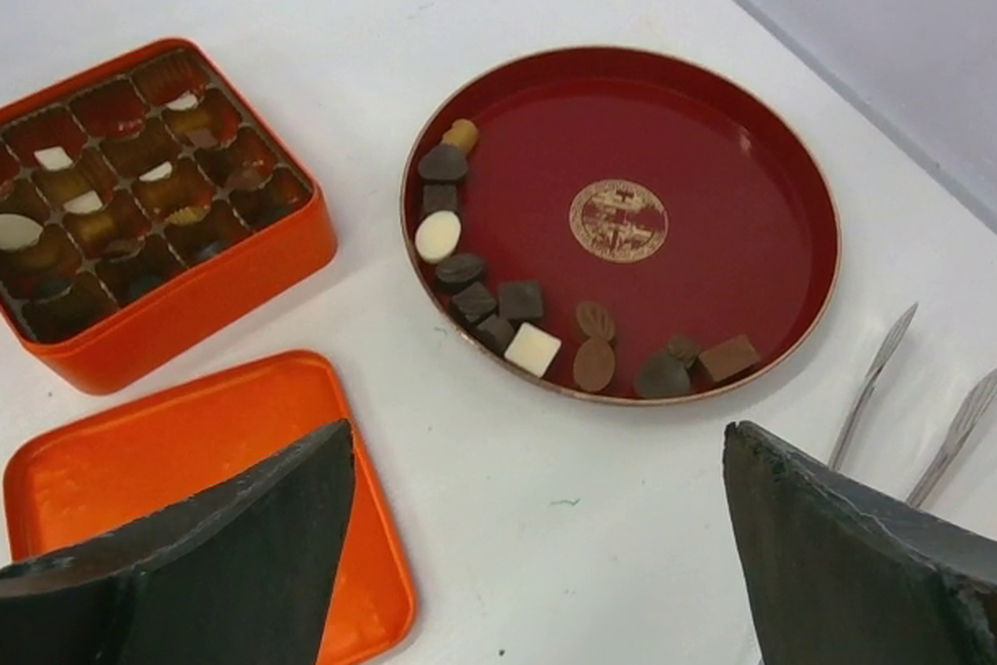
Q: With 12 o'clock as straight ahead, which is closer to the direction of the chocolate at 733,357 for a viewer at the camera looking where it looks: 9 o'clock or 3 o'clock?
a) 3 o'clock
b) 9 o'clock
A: a
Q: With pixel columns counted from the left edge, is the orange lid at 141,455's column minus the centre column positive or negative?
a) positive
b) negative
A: b
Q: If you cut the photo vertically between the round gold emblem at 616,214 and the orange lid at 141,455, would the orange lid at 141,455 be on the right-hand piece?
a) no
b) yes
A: a
